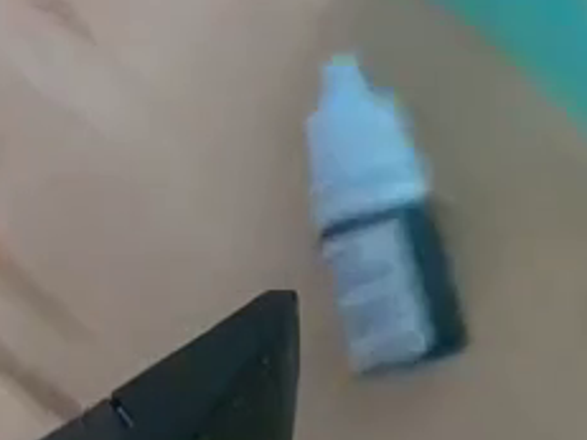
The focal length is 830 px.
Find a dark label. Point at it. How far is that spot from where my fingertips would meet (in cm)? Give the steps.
Where the fingertips would meet: at (492, 338), depth ≈ 10.9 cm
Dark label: at (374, 250), depth ≈ 12.1 cm
Forward = object depth - fingertip depth = 12.1 - 10.9 = 1.2 cm
Right of the fingertips ≈ -1.6 cm
Down from the fingertips ≈ -1.1 cm
Total distance = √(forward² + right² + down²) = √(1.2² + (-1.6)² + (-1.1)²) = 2.3 cm
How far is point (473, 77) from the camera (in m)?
0.140
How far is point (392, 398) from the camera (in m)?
0.137
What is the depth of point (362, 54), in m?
0.141
